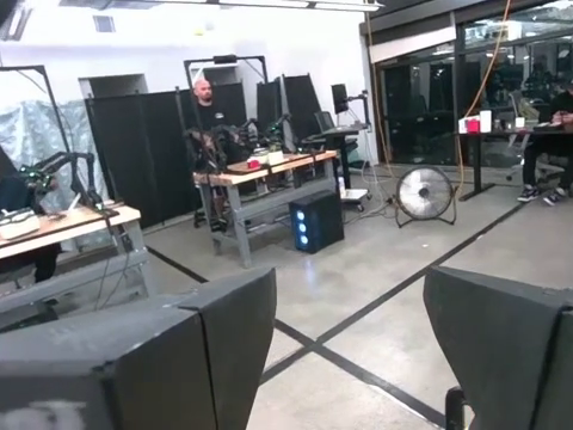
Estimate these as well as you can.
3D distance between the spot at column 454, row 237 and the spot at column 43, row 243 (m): 3.05
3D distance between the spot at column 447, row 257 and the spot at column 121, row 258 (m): 2.39
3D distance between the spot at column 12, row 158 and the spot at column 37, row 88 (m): 0.86
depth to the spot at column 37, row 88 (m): 4.26
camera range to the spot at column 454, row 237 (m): 3.34
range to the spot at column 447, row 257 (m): 3.00
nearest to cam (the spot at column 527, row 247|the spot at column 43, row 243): spot at column 43, row 243
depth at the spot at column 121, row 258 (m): 2.59
